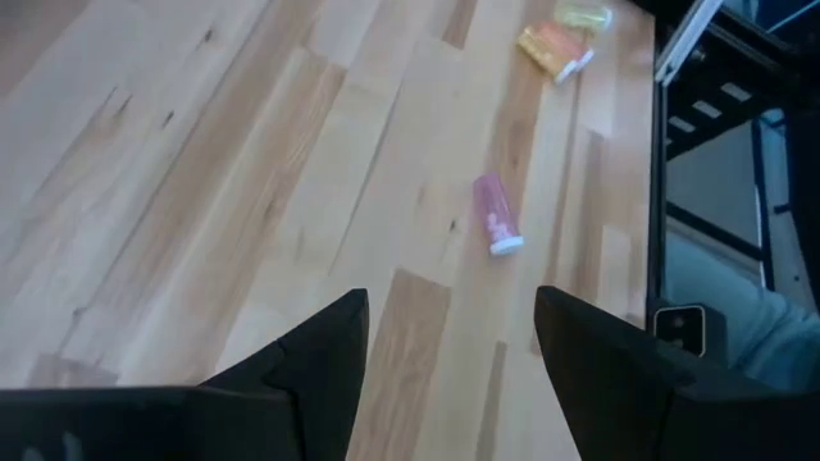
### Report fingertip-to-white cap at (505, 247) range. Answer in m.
0.218m

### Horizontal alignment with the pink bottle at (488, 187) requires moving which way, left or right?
Right

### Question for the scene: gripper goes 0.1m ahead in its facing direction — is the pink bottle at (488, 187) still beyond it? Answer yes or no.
Yes

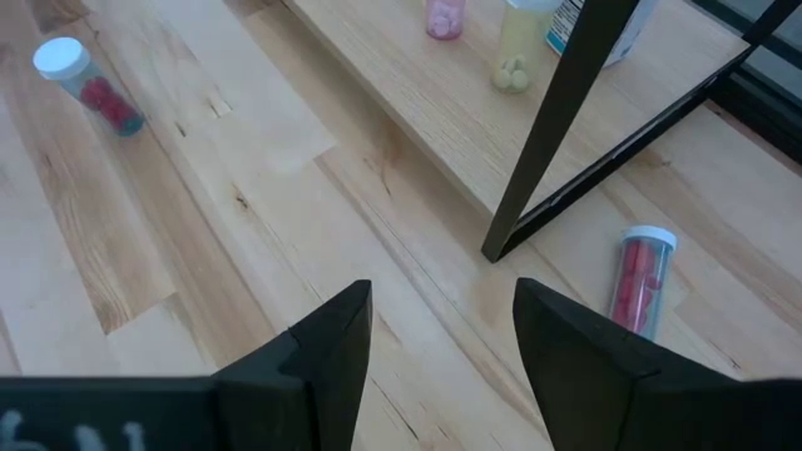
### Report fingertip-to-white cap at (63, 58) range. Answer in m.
0.264m

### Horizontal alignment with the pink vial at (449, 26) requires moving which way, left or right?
Right

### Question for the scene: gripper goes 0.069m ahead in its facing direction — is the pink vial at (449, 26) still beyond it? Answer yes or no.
Yes

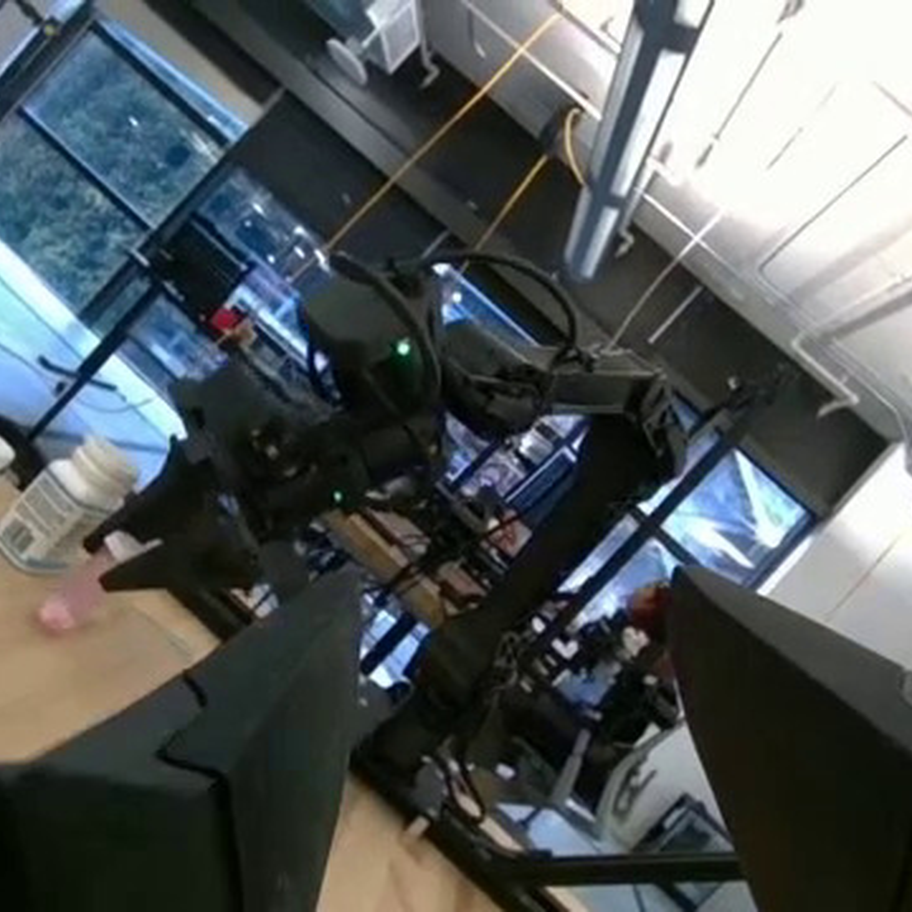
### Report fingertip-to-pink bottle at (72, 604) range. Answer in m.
0.427m

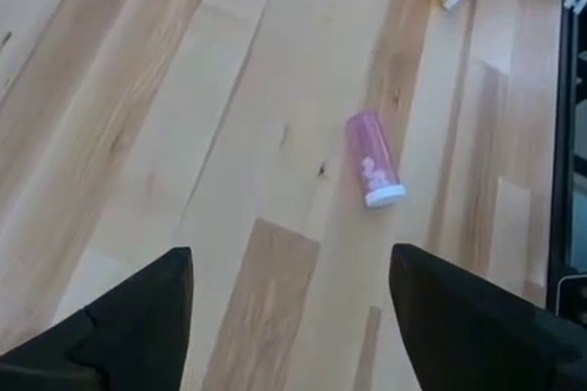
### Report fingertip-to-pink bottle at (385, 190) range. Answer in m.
0.230m

